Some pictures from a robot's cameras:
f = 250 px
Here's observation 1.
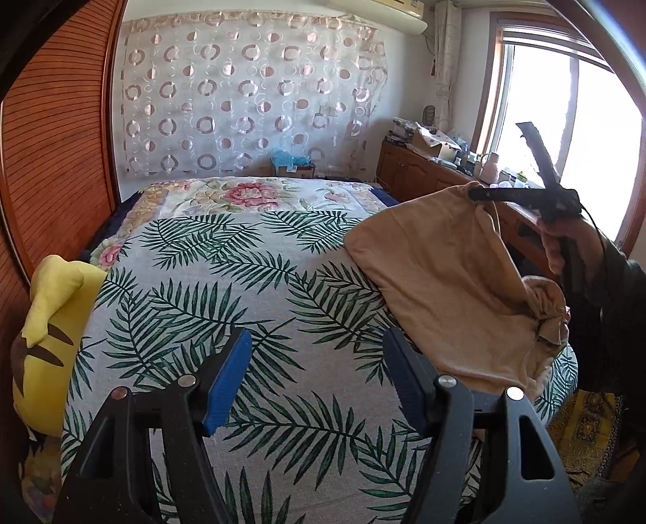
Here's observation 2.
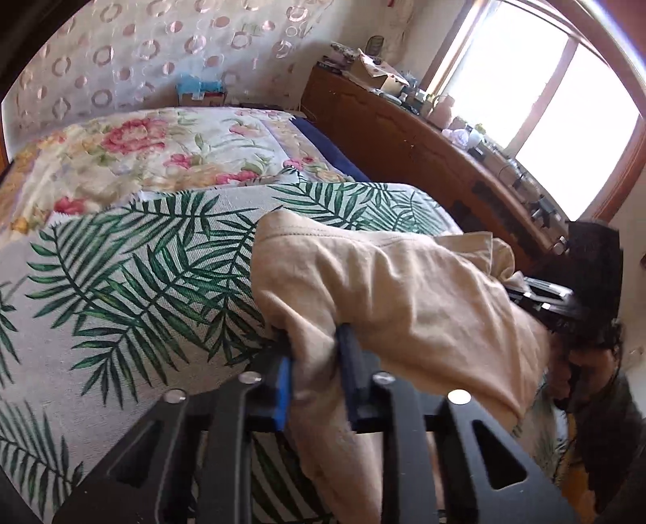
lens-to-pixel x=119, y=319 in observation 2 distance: 9.9 centimetres.
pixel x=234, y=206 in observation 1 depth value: 103.2 centimetres.
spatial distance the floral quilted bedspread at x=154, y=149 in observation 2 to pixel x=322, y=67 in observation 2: 152.6 centimetres.
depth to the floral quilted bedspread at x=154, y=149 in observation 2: 60.1 centimetres.
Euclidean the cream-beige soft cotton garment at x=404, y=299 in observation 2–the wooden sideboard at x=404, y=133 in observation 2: 135.5 centimetres.
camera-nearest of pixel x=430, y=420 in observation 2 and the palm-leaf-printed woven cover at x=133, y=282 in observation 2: Pixel x=430, y=420 in observation 2.
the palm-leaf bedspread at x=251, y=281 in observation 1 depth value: 27.3 centimetres.
